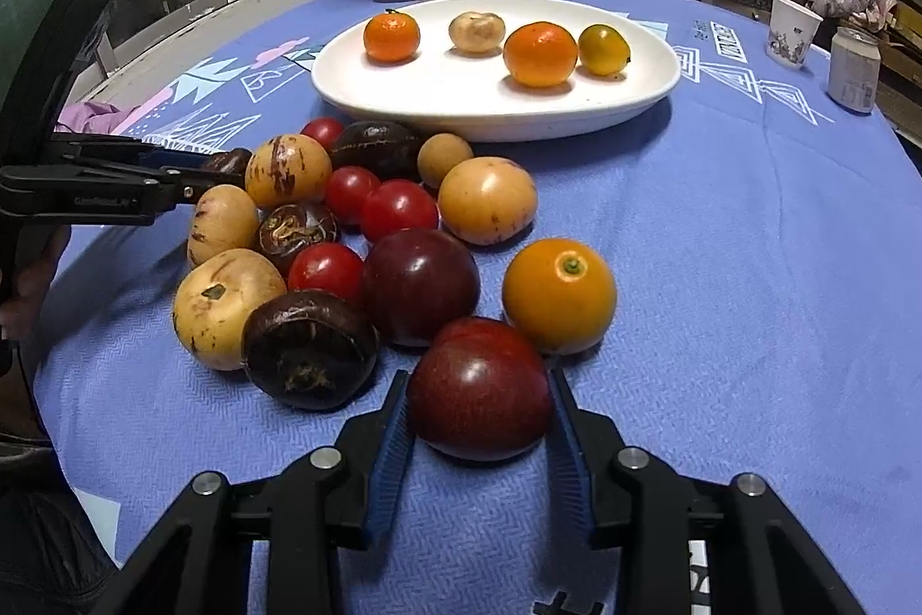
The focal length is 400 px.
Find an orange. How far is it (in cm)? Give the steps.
Pixel: (557, 287)
Edges: (559, 238), (559, 354)
Size in pixels = 354 - 238 = 116 px
Actual size ≈ 3.5 cm
Distance = focal length * actual size / size in pixels = 400 * 3.5 / 116 = 12.1 cm
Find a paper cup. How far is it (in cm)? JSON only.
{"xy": [787, 53], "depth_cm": 32.3}
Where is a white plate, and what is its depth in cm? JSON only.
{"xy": [437, 91], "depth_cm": 24.7}
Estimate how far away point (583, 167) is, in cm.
19.7
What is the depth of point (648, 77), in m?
0.231
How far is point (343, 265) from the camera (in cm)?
13.3
